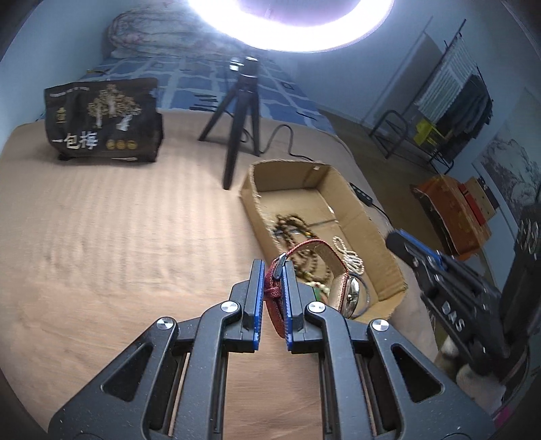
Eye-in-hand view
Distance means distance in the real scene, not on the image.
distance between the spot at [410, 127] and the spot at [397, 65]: 0.63m
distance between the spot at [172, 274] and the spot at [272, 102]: 0.61m
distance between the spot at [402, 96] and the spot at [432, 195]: 1.17m
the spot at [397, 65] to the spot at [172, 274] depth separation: 1.10m
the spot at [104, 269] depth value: 0.18m
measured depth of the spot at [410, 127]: 1.48m
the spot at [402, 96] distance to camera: 1.62m
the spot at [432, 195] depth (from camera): 1.25m
